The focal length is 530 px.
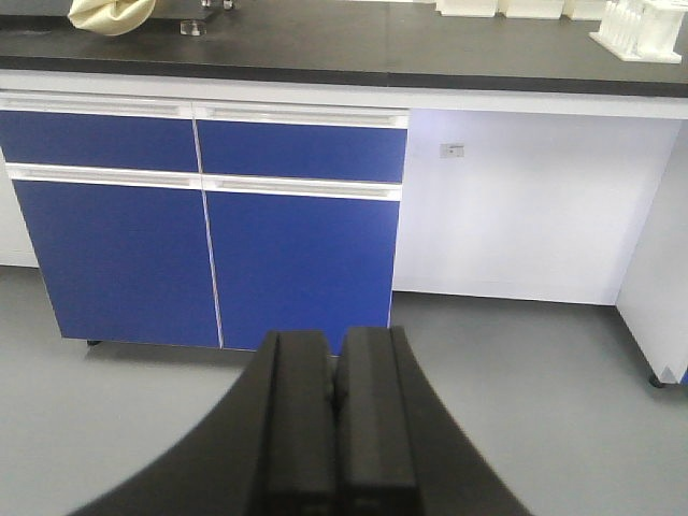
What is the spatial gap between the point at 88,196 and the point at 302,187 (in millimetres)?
442

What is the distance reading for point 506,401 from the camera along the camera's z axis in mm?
1205

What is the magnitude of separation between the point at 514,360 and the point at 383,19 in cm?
88.2

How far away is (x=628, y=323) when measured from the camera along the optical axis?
4.515 ft

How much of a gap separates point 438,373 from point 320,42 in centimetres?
79.7

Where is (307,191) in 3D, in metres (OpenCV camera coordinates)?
(-0.047, -0.082, 1.030)

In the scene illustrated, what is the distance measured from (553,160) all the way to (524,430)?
632 millimetres

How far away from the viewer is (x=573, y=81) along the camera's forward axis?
882 mm

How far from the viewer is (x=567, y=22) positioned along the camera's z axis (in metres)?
1.261

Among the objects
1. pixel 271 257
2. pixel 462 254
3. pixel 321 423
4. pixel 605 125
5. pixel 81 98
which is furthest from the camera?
pixel 462 254

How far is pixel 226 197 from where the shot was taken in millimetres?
1053

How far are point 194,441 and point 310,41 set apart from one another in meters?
1.079

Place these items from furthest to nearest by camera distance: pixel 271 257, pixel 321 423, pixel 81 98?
1. pixel 271 257
2. pixel 81 98
3. pixel 321 423

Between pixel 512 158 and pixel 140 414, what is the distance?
105.9 centimetres

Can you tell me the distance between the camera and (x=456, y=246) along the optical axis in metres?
1.450

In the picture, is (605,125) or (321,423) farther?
(605,125)

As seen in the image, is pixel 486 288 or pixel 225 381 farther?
pixel 486 288

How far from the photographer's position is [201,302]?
1.202 meters

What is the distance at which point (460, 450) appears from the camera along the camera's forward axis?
0.075m

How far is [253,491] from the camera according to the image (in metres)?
0.065

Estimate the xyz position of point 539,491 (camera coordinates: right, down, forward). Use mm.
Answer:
(394, 492, 1025)

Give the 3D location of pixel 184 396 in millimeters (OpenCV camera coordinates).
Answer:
(-346, 378, 1248)

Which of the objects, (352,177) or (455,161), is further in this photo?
(455,161)
